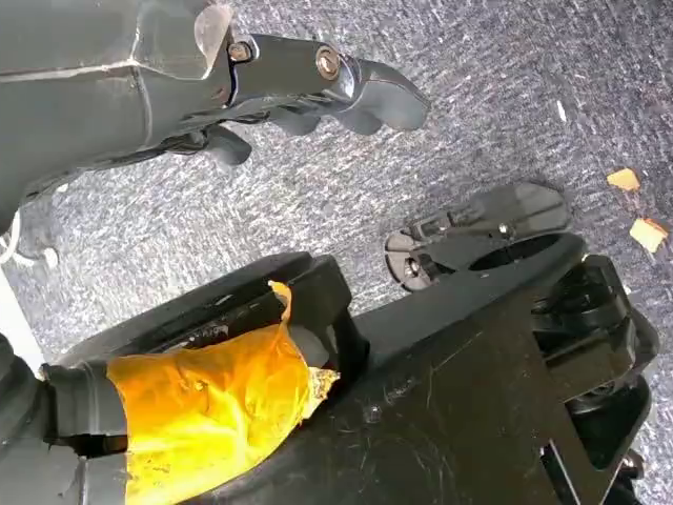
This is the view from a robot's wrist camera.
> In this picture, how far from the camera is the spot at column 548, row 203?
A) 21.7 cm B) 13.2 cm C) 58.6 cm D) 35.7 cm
D)
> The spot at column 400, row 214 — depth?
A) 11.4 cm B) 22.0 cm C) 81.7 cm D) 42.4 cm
D)
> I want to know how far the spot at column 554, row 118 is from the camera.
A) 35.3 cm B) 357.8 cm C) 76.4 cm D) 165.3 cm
A)
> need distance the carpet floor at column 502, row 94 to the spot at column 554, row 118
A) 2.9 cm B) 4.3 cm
B)
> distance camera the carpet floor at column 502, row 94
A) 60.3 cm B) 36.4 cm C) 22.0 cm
B)
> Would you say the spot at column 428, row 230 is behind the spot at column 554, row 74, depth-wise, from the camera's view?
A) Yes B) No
A)
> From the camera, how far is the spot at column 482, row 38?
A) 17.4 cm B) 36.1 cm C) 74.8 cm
B)
